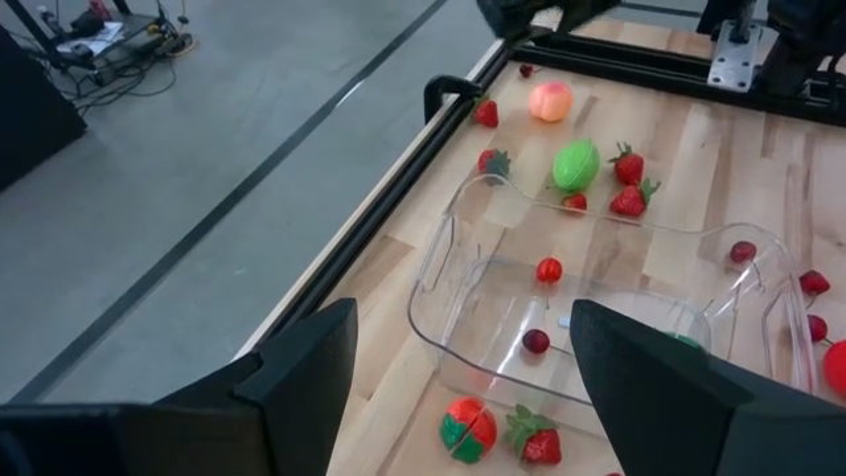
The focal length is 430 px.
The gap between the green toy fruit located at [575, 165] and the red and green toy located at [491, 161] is 2.0 in.
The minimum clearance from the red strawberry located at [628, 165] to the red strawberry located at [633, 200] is 1.0 in.
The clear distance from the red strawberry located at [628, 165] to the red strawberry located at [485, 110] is 6.0 in.
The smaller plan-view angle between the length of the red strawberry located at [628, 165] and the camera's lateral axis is 86 deg.
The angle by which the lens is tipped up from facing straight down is 38 deg.
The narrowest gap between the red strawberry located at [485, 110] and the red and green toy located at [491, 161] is 3.0 in.
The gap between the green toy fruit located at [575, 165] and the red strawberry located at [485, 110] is 4.5 in.
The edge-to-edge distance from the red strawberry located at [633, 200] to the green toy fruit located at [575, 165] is 1.2 in.
